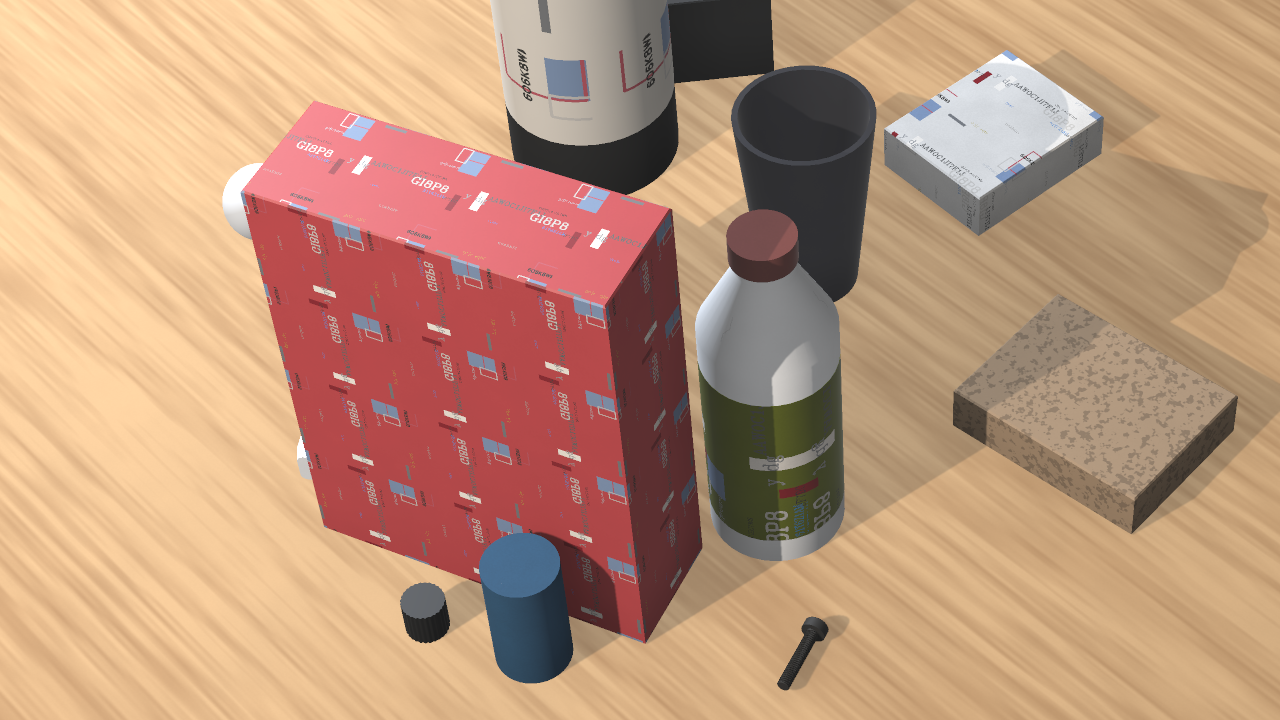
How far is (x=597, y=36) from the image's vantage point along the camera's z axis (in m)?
1.37

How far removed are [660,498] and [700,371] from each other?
2.28 inches

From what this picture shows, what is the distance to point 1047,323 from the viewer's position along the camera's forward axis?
1338 mm

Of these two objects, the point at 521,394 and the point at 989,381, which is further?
the point at 989,381

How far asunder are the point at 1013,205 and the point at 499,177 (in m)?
0.37

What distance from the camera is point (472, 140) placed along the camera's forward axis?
58.60 inches

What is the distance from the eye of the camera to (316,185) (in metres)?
1.15

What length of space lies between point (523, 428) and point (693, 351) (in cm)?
21.1

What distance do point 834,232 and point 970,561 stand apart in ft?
0.58

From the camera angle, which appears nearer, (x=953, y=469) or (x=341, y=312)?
(x=341, y=312)

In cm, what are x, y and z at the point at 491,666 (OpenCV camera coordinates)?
(-6.6, 13.7, 126.0)

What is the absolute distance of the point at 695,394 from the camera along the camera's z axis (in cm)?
135.9

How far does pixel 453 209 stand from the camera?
1.14 meters

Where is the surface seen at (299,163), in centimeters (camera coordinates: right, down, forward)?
(-14.1, -8.1, 116.3)

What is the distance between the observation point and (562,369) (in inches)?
44.85

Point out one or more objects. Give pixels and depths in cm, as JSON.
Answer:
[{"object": "box", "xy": [993, 142], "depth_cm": 142.0}]

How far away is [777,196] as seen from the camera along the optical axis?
1327mm

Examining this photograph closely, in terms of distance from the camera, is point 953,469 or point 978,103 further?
point 978,103
